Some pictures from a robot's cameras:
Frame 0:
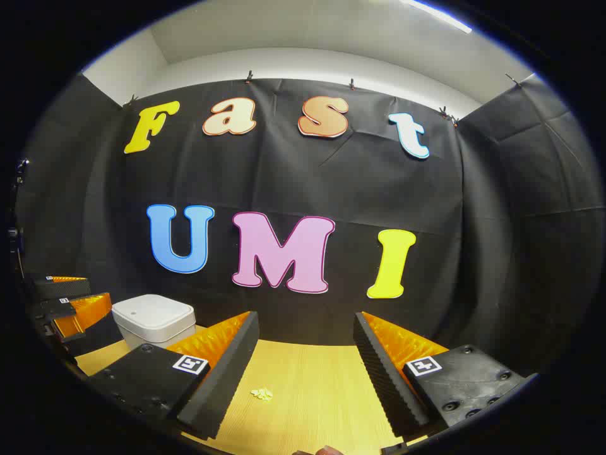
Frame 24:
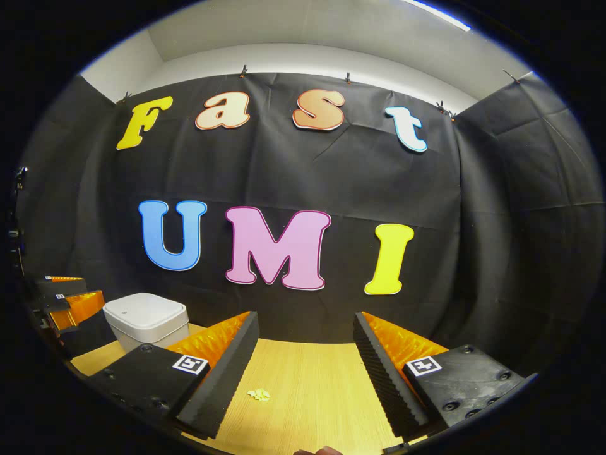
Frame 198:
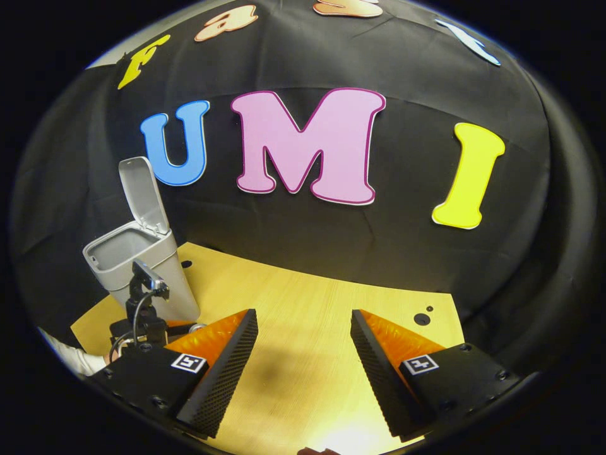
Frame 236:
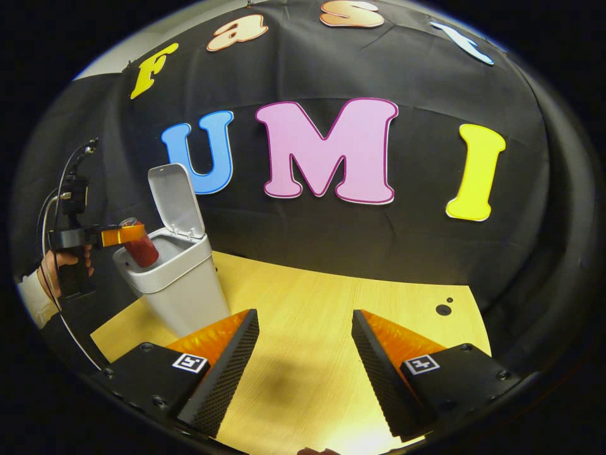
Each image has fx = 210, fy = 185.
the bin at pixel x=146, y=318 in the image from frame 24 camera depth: 34.0 centimetres
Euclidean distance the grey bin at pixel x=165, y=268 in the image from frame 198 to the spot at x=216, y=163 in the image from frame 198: 35.0 centimetres
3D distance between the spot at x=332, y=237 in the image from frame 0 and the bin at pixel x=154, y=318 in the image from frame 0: 64.9 centimetres
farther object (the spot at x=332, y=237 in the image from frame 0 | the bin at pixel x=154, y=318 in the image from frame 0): the spot at x=332, y=237 in the image from frame 0
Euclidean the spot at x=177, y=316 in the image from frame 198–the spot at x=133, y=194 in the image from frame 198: 38.0 centimetres
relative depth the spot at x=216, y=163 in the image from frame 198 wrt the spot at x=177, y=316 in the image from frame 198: 11.3 centimetres
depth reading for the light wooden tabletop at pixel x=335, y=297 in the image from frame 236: 59.7 centimetres
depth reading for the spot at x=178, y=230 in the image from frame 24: 67.3 centimetres
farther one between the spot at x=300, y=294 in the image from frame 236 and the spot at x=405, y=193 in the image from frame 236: the spot at x=300, y=294 in the image from frame 236
